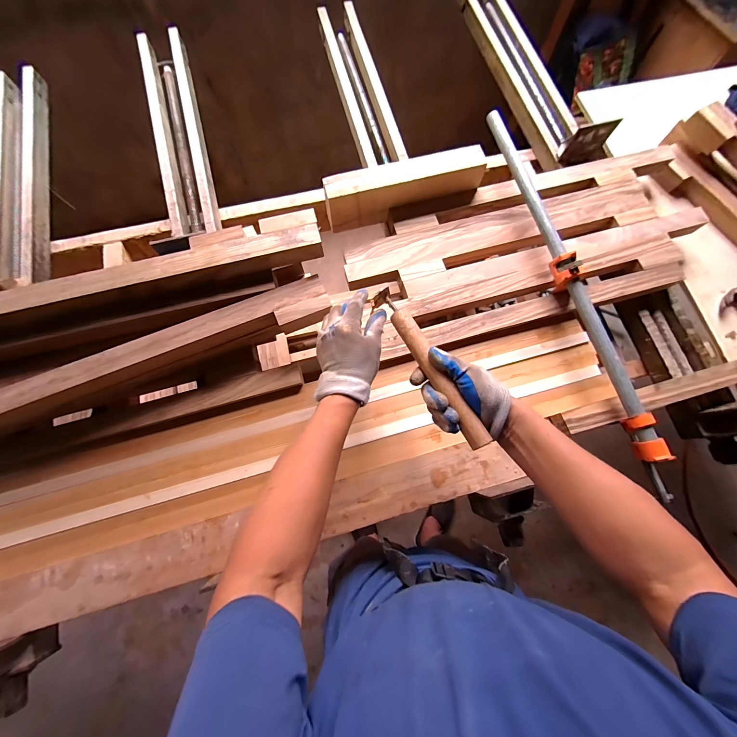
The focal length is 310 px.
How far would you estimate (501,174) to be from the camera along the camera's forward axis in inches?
36.76

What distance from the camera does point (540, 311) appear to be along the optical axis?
64.5 cm

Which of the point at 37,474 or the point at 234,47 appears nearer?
the point at 37,474

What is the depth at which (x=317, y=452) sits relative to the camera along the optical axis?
373 millimetres

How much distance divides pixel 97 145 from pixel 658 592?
2.239m

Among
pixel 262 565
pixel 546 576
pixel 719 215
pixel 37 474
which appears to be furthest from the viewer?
pixel 546 576

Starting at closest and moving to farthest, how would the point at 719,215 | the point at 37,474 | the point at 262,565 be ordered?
the point at 262,565 → the point at 37,474 → the point at 719,215

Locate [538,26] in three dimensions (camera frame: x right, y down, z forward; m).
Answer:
(0.780, -1.566, 1.436)

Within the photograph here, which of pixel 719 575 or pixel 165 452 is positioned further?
pixel 165 452

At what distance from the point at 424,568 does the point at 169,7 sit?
5.895ft

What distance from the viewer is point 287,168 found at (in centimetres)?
171.7

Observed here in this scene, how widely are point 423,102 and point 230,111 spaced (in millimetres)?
1088

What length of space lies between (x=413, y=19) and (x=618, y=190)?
1442 mm

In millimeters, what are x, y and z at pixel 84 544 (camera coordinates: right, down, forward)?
(-504, 312, 556)

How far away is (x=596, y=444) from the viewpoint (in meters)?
1.393

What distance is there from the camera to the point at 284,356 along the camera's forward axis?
1.308 meters

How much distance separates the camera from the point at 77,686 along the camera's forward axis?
126.9 centimetres

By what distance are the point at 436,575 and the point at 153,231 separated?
3.337 ft

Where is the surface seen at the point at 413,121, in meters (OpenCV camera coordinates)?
(0.275, -1.523, 1.933)

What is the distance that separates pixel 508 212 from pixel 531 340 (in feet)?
1.066

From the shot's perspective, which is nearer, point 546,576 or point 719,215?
point 719,215

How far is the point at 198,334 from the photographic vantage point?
0.551 m

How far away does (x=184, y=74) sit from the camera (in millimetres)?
925
